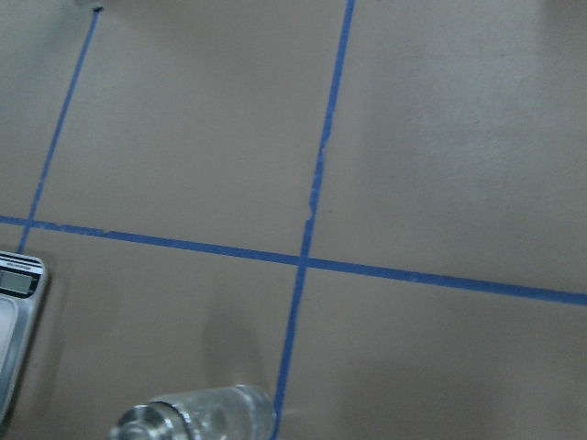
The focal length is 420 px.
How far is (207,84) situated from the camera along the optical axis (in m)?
0.548

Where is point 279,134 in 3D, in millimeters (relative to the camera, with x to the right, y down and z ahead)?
(-18, -99, 496)

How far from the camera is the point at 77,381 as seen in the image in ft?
1.593

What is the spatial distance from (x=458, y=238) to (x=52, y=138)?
55.6 centimetres

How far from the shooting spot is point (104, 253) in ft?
1.717

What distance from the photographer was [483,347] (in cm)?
37.4

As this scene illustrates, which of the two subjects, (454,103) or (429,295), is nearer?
(429,295)

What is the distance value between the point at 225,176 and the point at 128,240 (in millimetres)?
144

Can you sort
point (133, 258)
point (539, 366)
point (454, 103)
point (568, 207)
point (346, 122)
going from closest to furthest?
point (539, 366) → point (568, 207) → point (454, 103) → point (346, 122) → point (133, 258)

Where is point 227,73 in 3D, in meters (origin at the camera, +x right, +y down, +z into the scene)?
(-0.087, -0.186, 0.544)

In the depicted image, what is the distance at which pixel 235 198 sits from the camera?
49.0 cm

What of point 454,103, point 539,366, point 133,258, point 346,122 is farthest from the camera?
point 133,258

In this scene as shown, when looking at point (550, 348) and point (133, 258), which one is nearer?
point (550, 348)

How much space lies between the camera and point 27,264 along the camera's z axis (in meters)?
0.530

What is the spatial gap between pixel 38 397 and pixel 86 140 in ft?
1.084

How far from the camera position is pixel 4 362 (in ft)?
1.592

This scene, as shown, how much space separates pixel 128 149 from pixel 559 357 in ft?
1.729

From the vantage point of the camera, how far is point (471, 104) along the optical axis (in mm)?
436

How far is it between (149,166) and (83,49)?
251 millimetres

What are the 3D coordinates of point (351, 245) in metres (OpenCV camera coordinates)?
(0.058, 0.027, 0.434)

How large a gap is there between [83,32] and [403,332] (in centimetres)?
63.0

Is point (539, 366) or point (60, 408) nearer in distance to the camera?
point (539, 366)

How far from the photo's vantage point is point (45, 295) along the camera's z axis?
0.533 metres
